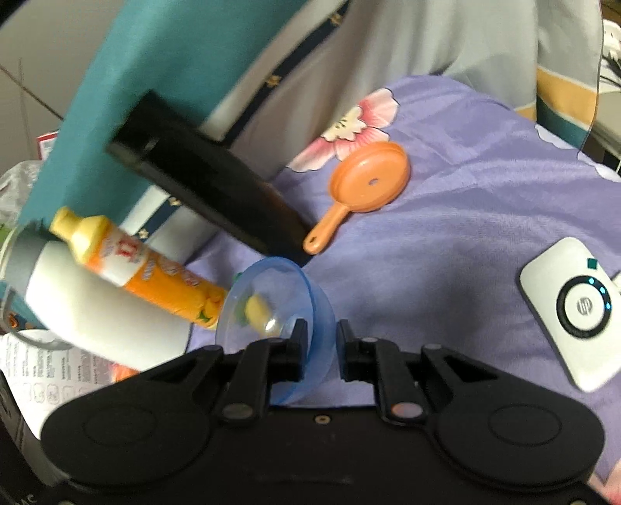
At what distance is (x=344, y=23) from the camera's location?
0.751ft

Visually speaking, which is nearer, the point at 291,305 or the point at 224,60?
the point at 291,305

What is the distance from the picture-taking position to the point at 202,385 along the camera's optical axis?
0.066 metres

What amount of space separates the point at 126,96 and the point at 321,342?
26.0 centimetres

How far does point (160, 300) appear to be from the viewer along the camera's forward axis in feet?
0.897

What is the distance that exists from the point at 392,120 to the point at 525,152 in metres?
0.176

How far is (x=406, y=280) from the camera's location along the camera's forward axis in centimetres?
22.8

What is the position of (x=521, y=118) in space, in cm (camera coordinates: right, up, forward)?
(21.8, 15.1, 23.0)

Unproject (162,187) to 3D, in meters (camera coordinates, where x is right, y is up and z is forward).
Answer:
(-0.137, 0.060, 0.217)

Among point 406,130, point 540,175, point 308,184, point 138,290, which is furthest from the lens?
point 308,184

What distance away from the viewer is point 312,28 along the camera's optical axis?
215 mm

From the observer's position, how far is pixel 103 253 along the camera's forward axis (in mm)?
219

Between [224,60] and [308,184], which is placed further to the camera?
[308,184]

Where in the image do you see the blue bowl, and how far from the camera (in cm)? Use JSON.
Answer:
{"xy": [271, 306], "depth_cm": 18.3}

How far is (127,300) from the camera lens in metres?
0.322

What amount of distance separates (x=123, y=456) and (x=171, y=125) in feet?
0.734

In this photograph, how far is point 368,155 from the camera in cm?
32.1

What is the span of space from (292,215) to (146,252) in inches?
6.26
